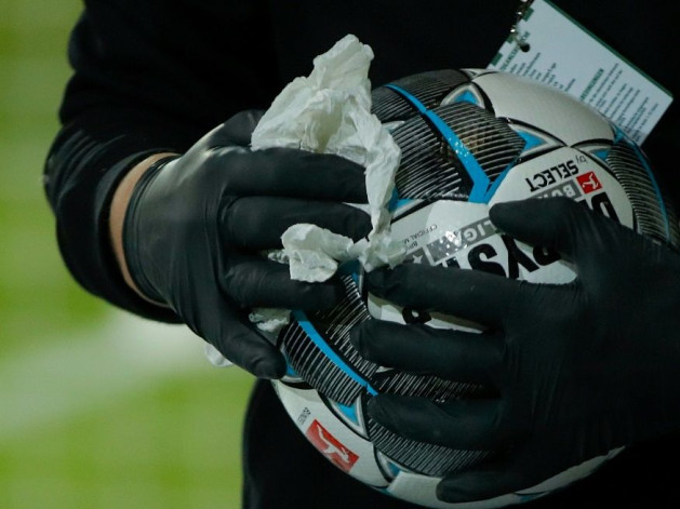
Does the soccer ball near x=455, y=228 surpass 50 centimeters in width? no
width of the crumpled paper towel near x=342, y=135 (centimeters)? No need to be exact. 7 centimeters
